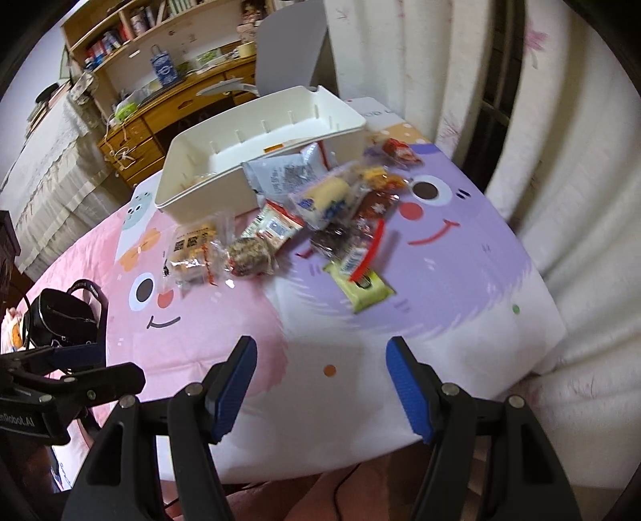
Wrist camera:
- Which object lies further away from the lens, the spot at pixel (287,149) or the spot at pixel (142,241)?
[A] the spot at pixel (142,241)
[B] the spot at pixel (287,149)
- A
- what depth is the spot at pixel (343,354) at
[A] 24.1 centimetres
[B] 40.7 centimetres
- A
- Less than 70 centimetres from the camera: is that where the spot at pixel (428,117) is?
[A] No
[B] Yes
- B
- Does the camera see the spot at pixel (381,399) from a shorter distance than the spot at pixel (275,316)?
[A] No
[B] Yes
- B
